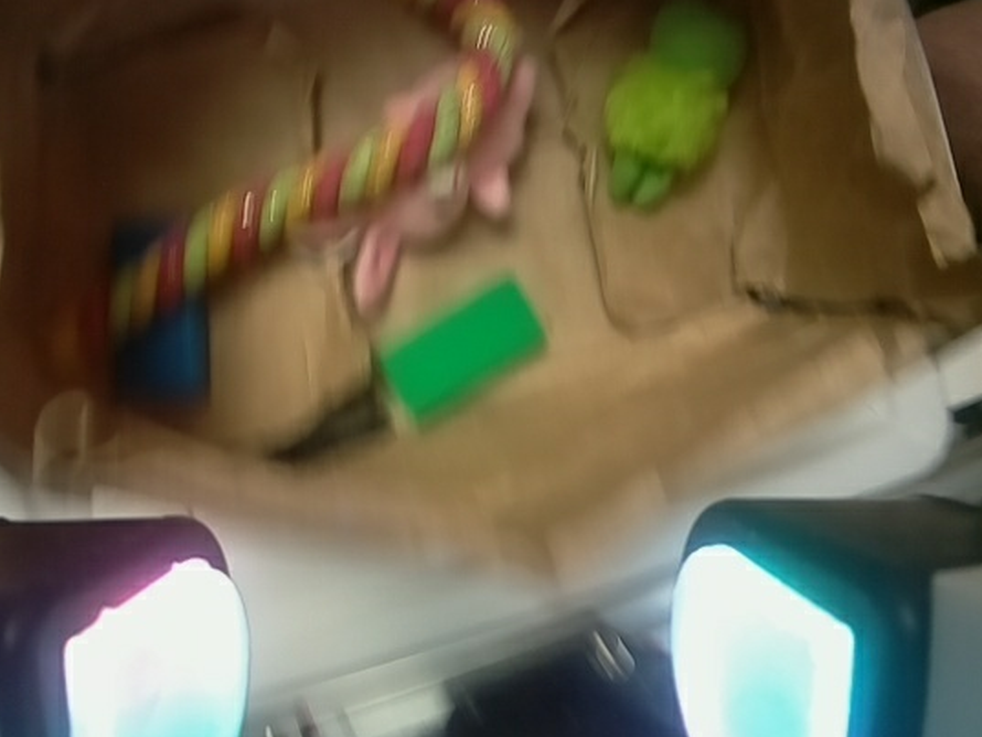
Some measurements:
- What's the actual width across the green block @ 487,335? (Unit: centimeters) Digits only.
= 3.1
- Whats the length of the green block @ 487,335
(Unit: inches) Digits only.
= 2.5
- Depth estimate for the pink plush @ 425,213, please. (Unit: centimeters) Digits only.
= 21.8
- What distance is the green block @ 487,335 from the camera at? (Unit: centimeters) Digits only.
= 23.5
